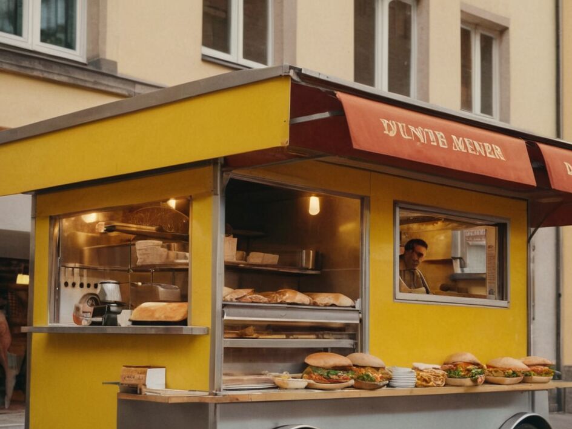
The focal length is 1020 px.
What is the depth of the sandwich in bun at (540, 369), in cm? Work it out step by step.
Edge pixels: (525, 372), (555, 372)
Real size ≈ 26.8 cm
Size in the image = 555 - 525 = 30 px
Distance = focal length * real size / size in the image = 1020 * 26.8 / 30 = 911.2 cm
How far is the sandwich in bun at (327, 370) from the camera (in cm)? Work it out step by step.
Edge pixels: (302, 374), (352, 374)
Real size ≈ 37.3 cm
Size in the image = 352 - 302 = 50 px
Distance = focal length * real size / size in the image = 1020 * 37.3 / 50 = 760.9 cm
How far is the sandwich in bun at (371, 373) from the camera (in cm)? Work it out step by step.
Edge pixels: (352, 374), (391, 374)
Real size ≈ 29.3 cm
Size in the image = 391 - 352 = 39 px
Distance = focal length * real size / size in the image = 1020 * 29.3 / 39 = 766.3 cm
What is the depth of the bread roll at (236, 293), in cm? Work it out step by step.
Edge pixels: (223, 290), (253, 292)
Real size ≈ 22.1 cm
Size in the image = sqrt((253 - 223)^2 + (292 - 290)^2) = 30 px
Distance = focal length * real size / size in the image = 1020 * 22.1 / 30 = 751.4 cm
